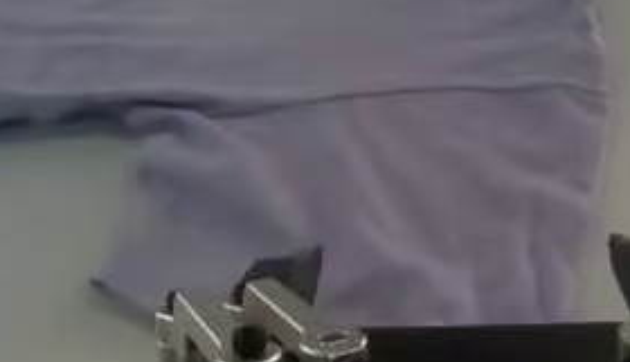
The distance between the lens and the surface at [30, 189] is 0.302 m.
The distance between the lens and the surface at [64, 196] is 0.298 m.
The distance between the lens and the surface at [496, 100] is 0.327 m.
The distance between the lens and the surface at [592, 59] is 0.348 m.
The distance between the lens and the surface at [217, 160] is 0.297 m.
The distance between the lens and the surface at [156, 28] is 0.392 m.
